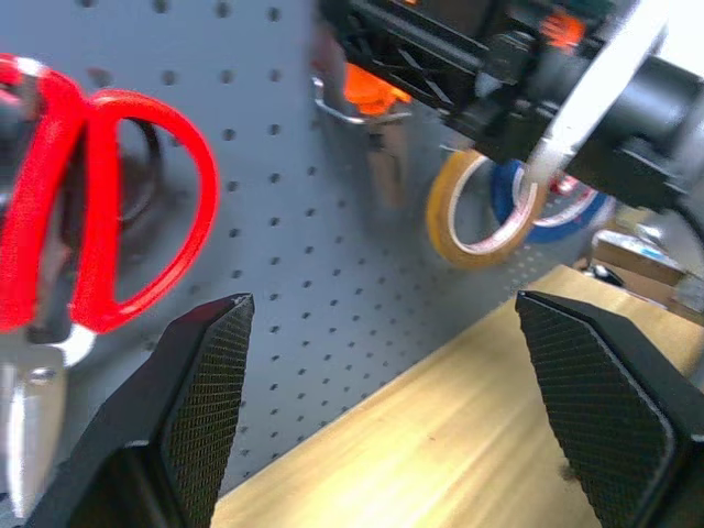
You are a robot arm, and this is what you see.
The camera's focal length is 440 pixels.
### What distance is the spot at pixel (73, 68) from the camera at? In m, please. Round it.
0.14 m

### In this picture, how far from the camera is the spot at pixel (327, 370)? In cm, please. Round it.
31 cm

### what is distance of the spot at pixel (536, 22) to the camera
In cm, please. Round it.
13 cm

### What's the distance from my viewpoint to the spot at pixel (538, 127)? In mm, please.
141 mm

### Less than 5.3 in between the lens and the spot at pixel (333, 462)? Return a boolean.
false

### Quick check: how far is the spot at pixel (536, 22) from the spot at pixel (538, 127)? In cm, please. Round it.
3 cm

